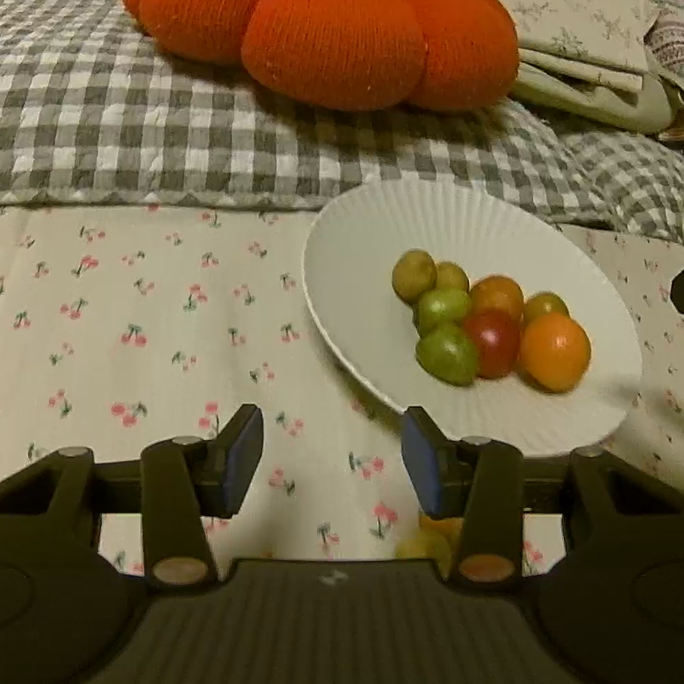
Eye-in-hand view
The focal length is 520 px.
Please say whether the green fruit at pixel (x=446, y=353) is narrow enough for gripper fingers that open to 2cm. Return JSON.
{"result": false}
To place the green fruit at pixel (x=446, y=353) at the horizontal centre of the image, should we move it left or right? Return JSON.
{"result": "left"}
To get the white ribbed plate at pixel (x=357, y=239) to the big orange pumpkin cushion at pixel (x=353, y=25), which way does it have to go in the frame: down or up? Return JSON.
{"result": "up"}
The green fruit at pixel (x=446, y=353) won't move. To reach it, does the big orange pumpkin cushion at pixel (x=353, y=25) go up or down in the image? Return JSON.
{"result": "down"}
